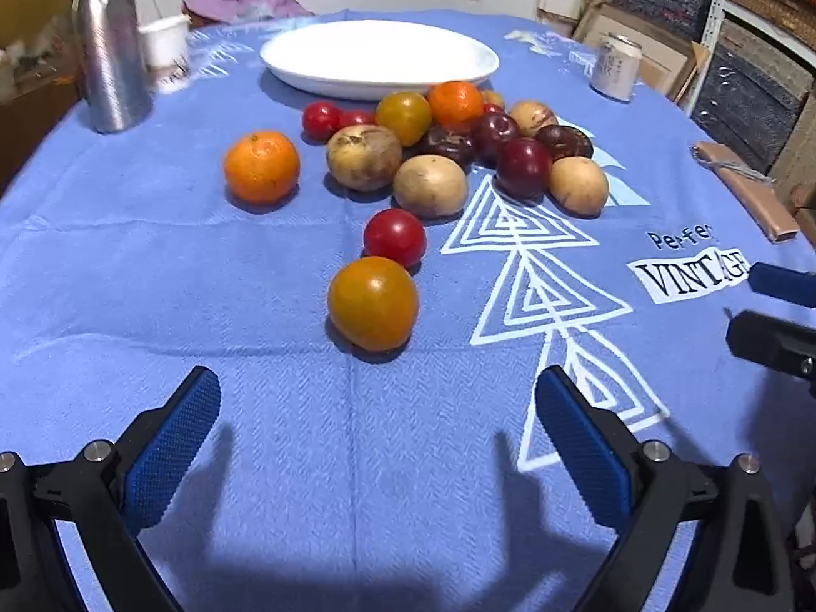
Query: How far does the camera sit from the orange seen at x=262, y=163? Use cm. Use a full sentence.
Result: From where the picture was taken, the orange seen at x=262, y=163 is about 20.6 centimetres away.
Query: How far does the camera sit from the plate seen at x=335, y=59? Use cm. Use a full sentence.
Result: From where the picture was taken, the plate seen at x=335, y=59 is about 40.6 centimetres away.
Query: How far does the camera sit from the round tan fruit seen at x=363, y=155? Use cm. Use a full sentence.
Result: From where the picture was taken, the round tan fruit seen at x=363, y=155 is about 21.6 centimetres away.
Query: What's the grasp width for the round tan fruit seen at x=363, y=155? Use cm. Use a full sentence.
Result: For the round tan fruit seen at x=363, y=155, the width is 4.5 centimetres.
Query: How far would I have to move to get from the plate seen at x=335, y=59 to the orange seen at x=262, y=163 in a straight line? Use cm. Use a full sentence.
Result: The estimated distance from the orange seen at x=262, y=163 to the plate seen at x=335, y=59 is 27.2 centimetres.
